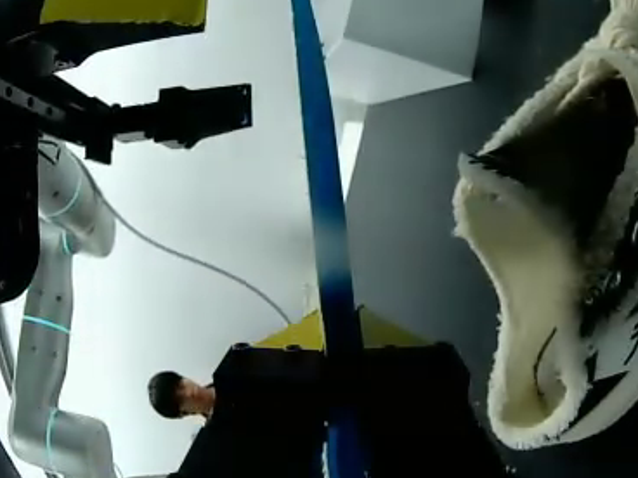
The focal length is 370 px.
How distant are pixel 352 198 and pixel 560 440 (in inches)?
24.58

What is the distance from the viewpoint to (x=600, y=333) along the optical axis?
0.292ft

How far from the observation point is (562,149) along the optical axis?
9.8cm

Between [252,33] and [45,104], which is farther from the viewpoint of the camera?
[252,33]

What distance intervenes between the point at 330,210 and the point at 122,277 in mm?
1882

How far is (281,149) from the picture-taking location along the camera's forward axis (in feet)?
5.151

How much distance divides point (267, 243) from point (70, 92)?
5.159 ft

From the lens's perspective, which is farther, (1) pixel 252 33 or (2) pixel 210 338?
(2) pixel 210 338

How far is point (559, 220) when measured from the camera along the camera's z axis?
0.282 feet

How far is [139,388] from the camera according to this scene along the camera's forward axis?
1.758 meters

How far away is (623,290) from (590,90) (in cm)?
7.2

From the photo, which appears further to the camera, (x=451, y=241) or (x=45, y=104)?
(x=451, y=241)

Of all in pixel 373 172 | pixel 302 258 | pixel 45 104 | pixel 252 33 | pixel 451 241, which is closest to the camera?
pixel 45 104

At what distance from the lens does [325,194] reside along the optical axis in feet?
0.301

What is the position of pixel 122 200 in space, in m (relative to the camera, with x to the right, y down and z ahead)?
(-0.934, -0.152, 1.554)

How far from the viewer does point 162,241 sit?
164.1 cm

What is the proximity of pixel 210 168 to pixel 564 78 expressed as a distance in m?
1.583

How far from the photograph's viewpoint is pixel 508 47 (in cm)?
26.4

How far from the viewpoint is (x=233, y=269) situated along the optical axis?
1.726 metres

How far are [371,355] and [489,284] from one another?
8.48 inches

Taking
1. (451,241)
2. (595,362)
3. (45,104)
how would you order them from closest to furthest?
(595,362), (45,104), (451,241)

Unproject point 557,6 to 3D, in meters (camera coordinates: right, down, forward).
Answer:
(0.185, -0.174, 0.195)

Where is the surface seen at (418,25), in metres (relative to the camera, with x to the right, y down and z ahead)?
(0.096, -0.206, 0.303)
